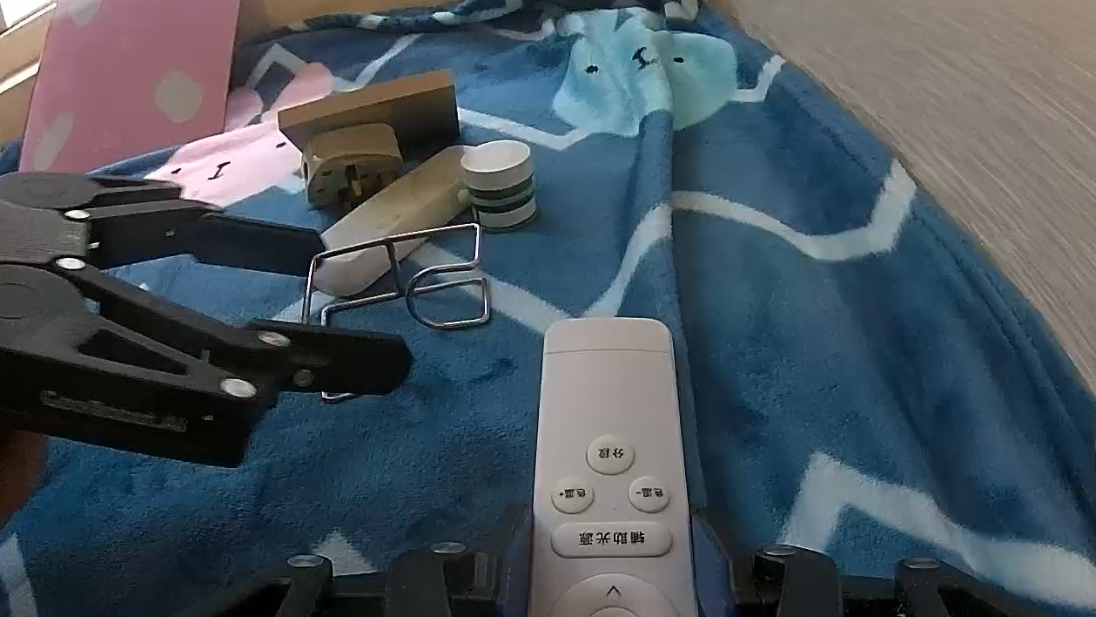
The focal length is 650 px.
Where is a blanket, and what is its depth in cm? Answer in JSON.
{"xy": [877, 402], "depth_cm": 19.8}
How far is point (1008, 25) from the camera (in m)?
0.17
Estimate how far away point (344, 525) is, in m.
0.18
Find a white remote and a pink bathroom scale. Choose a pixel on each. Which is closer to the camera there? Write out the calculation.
White remote: at (611, 614), depth ~ 12.1 cm
Pink bathroom scale: at (137, 51), depth ~ 40.7 cm
Comparison: 12.1 < 40.7
Answer: white remote
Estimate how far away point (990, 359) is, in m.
0.18
